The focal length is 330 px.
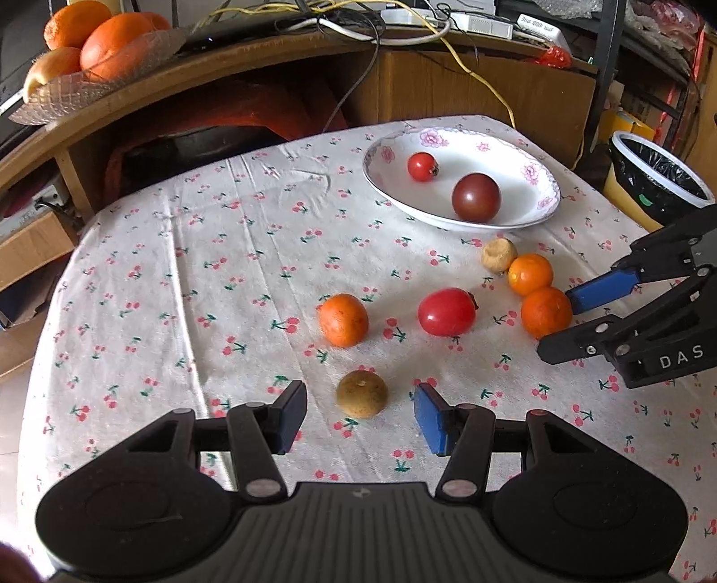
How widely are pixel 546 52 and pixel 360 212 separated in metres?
0.445

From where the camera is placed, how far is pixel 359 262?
24.4 centimetres

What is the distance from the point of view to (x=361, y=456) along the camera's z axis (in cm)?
15.6

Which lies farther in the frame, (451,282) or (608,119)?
(608,119)

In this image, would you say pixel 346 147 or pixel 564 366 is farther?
pixel 346 147

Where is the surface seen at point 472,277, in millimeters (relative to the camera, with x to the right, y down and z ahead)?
(82, -24, 233)

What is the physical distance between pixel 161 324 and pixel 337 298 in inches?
5.05

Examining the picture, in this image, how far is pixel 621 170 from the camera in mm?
436

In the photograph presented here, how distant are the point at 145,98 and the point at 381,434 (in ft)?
1.223

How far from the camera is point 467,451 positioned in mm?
72

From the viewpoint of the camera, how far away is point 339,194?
0.979 feet

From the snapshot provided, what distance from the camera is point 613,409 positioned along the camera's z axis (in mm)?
161

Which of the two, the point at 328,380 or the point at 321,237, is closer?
the point at 328,380

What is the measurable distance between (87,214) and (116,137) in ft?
0.387

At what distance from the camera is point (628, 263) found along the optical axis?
0.154 metres

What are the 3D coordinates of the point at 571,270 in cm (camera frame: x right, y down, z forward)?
(17.5, -3.4, 23.5)

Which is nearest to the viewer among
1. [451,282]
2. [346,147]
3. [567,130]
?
[451,282]

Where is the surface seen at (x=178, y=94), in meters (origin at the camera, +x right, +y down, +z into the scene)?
(-0.267, -0.317, 0.359)

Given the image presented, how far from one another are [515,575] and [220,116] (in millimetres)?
453

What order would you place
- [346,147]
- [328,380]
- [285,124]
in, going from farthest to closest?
[285,124] > [346,147] > [328,380]

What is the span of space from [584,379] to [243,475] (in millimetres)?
205

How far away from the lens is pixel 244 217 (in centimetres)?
27.7

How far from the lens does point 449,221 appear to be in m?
0.220
